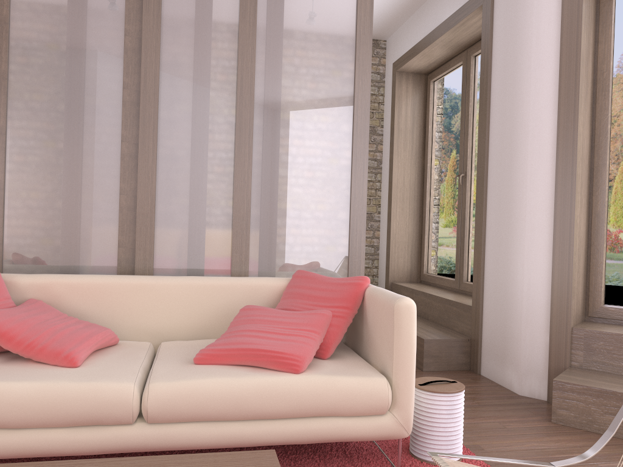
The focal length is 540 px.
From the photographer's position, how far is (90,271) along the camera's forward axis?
3046mm

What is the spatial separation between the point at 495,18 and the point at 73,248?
10.7ft

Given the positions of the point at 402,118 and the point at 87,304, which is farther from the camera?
the point at 402,118

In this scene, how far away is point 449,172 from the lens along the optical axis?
5.31 meters

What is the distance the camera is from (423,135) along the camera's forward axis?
19.3 ft

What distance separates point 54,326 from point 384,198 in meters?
4.35

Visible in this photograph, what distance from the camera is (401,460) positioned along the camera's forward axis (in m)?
2.40

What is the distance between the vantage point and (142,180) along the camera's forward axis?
9.98 ft

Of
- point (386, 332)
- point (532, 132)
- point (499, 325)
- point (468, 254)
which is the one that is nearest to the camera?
point (386, 332)

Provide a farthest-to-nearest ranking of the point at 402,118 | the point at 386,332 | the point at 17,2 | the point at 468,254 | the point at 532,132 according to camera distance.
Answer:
1. the point at 402,118
2. the point at 468,254
3. the point at 532,132
4. the point at 17,2
5. the point at 386,332

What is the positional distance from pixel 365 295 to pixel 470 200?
260 centimetres

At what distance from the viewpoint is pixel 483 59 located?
13.2 ft

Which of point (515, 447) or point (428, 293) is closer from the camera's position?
point (515, 447)

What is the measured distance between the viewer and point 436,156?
221 inches

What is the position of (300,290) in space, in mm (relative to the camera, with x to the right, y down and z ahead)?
(-55, 296, 2775)

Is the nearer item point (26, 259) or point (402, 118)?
point (26, 259)

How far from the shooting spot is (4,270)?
9.70ft

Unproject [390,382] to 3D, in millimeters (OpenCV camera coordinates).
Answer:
(331, 627, 2267)

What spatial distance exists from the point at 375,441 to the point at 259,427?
734 mm

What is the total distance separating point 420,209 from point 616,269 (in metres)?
2.59

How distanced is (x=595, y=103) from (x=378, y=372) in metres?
2.50

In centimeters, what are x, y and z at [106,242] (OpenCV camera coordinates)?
(-116, 5, 306)

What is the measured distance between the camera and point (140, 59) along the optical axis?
3.07 metres
